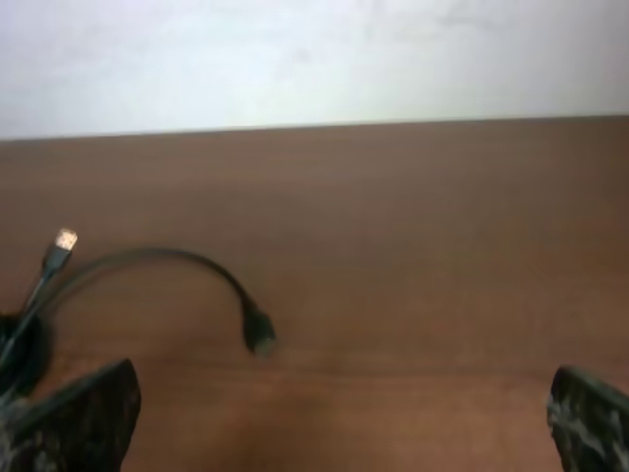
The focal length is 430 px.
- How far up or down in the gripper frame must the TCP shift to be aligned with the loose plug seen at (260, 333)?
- It's 126 millimeters down in the gripper's frame.
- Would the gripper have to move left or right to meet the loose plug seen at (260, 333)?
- Going by the photo, left.
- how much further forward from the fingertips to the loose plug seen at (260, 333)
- 183 millimeters or so.
